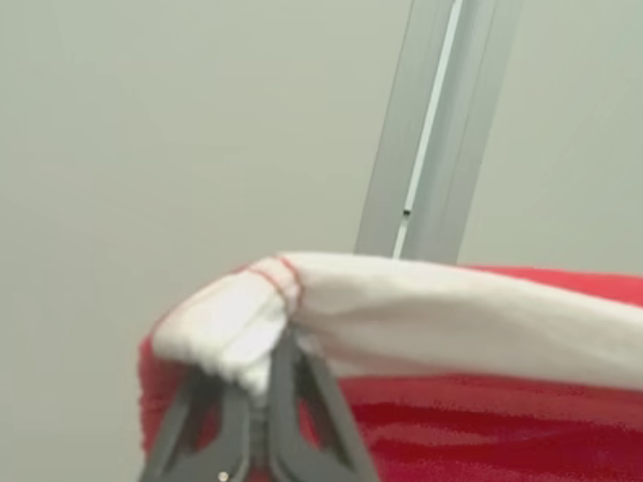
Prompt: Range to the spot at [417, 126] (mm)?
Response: 545 millimeters

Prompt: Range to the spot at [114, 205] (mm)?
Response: 481 millimeters

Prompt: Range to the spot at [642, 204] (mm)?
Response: 607 millimeters

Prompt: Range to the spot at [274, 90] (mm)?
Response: 509 millimeters

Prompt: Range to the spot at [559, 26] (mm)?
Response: 570 millimeters

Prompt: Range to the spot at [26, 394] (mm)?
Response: 472 millimeters

